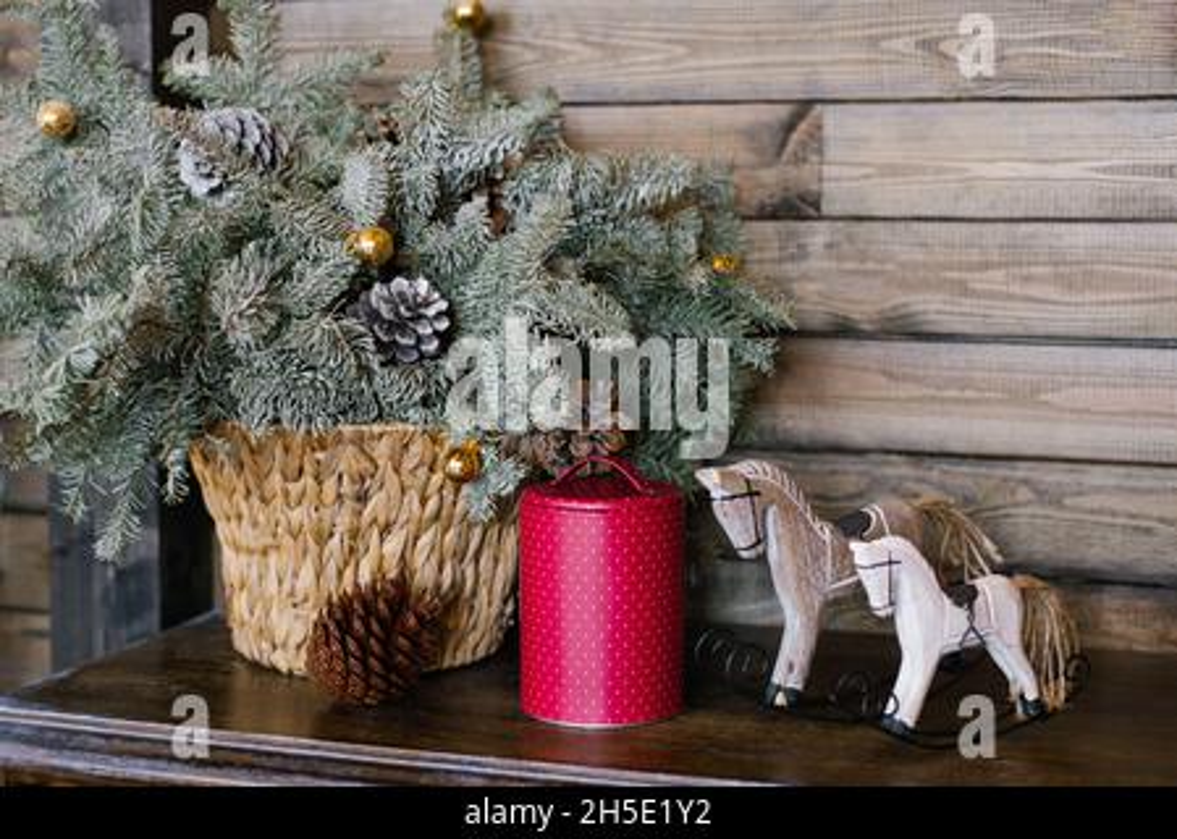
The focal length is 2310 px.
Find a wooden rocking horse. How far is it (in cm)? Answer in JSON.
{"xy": [827, 551], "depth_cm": 186.6}
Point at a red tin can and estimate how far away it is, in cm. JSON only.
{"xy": [601, 599], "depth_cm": 179.3}
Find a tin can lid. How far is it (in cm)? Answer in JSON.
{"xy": [601, 488], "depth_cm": 184.2}
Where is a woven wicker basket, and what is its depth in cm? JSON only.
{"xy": [349, 536], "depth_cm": 190.2}
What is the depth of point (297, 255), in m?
1.859
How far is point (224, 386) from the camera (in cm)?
187.6
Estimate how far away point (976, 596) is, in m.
1.797
